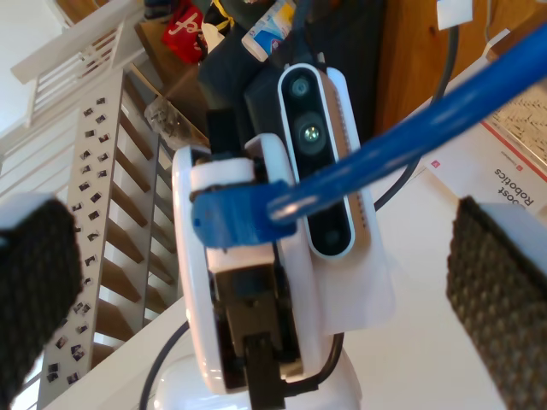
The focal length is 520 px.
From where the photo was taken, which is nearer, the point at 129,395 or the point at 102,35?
the point at 129,395

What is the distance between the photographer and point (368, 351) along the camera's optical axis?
58.87 inches

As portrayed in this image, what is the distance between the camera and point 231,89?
6.989 feet

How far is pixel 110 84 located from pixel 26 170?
3.286ft

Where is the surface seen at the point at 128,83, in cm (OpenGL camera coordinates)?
(-135.1, 107.2, -467.6)

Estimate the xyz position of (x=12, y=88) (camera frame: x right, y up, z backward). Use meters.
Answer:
(-2.084, 0.895, -4.086)

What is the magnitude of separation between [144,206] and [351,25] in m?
3.293

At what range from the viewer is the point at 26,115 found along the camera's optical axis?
4.113 metres

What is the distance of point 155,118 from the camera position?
432.3 cm

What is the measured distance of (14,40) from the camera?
4047 mm

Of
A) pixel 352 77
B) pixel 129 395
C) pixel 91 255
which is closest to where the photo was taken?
pixel 129 395

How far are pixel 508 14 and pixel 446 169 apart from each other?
0.698 meters

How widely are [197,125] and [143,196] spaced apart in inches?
45.04

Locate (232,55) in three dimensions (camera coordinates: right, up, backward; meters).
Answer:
(-0.190, 0.598, -2.108)

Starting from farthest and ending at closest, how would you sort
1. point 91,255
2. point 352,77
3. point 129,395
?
point 91,255 > point 352,77 > point 129,395

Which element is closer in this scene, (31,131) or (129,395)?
(129,395)

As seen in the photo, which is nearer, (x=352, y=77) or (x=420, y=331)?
(x=420, y=331)

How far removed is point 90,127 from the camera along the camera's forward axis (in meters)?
4.307

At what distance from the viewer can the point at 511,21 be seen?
1.882 meters

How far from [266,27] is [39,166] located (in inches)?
114.37

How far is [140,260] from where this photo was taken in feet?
16.328

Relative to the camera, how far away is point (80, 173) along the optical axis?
162.88 inches

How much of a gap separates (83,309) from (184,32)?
81.94 inches
